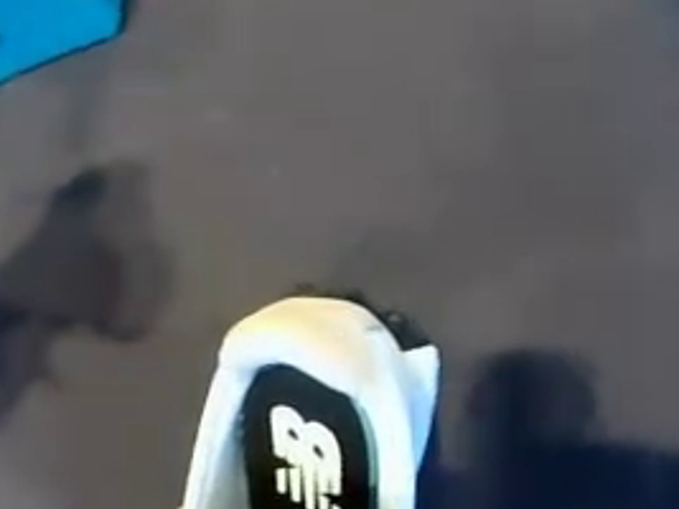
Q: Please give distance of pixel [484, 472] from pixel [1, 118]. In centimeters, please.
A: It's about 45.6 cm.
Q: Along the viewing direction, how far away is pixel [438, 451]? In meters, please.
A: About 0.257 m from the camera.
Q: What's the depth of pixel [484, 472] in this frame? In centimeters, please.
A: It's about 25.0 cm away.
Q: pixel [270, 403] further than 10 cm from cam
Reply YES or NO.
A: YES.
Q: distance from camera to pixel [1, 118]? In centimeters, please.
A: About 39.3 cm.
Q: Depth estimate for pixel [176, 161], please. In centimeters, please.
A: I'd say 33.4 cm.
